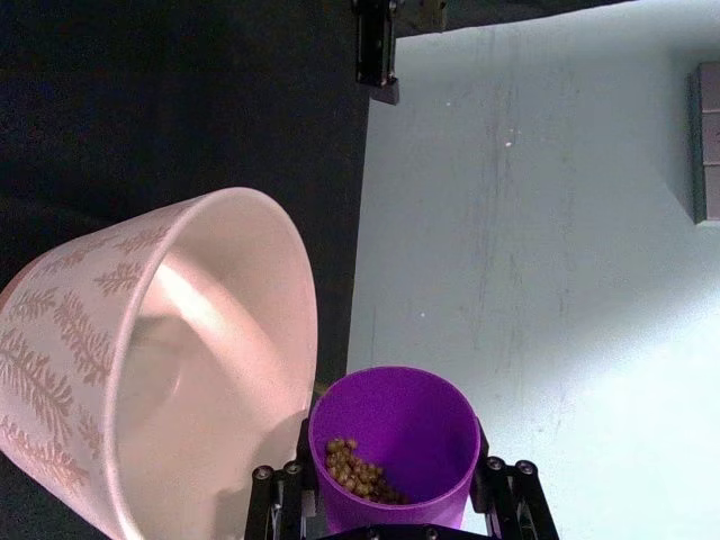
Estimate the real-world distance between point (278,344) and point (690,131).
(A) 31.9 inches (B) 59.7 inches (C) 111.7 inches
(A) 31.9 inches
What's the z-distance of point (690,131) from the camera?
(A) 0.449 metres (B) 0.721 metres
(B) 0.721 metres
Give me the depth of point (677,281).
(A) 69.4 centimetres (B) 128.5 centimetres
(A) 69.4 centimetres
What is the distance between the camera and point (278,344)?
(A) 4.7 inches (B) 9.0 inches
(B) 9.0 inches
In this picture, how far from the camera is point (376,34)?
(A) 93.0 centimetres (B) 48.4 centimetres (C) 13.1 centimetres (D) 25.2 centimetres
(D) 25.2 centimetres
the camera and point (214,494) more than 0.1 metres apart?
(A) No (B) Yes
(B) Yes
